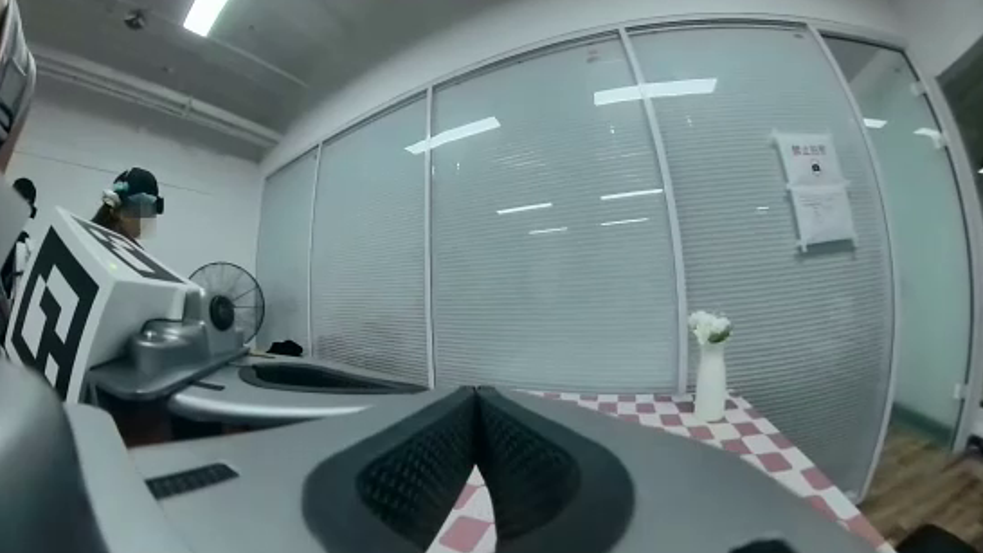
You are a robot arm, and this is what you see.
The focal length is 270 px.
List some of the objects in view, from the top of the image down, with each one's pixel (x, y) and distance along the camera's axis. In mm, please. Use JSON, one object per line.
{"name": "fluorescent ceiling light", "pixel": [685, 87], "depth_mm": 900}
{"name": "white flower vase", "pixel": [712, 384], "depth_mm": 597}

